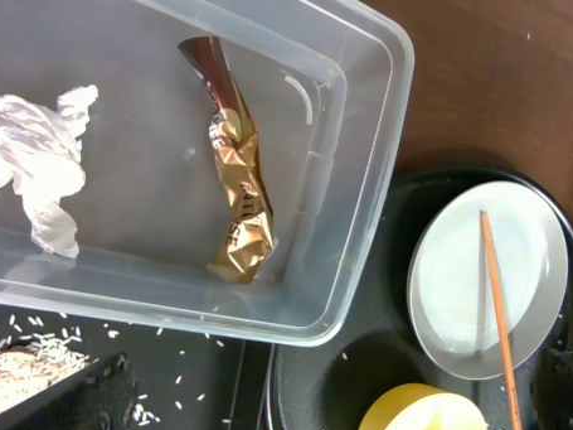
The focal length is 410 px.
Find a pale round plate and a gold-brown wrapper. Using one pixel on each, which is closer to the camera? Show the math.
Pale round plate: at (452, 314), depth ~ 38.6 cm
Gold-brown wrapper: at (248, 245), depth ~ 27.7 cm
Depths: 27.7 < 38.6
Answer: gold-brown wrapper
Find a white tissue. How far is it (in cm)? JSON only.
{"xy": [13, 144], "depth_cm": 21.0}
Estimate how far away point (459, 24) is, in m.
0.37
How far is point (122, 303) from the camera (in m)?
0.19
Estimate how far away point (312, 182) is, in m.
0.32
